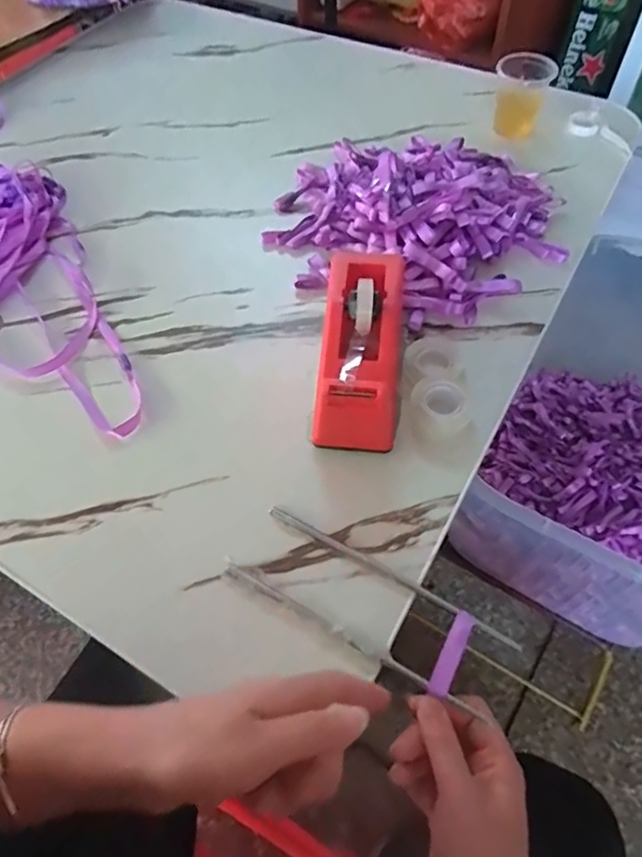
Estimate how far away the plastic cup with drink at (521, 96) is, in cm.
62.0
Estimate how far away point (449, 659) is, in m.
0.325
